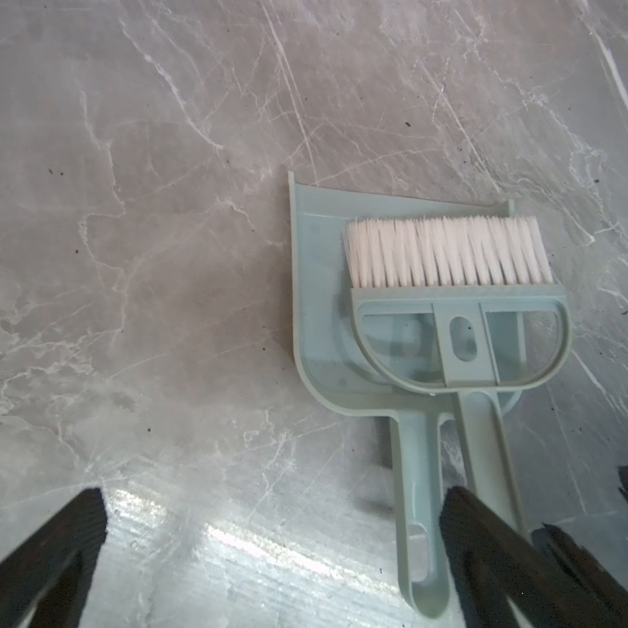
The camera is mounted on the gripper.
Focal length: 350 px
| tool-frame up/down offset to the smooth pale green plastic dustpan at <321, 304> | up: 0.3cm |
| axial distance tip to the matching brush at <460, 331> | 9.7cm |
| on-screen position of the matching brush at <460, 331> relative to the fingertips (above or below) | above |
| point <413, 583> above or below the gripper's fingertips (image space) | below |
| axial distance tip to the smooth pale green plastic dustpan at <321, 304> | 11.2cm |
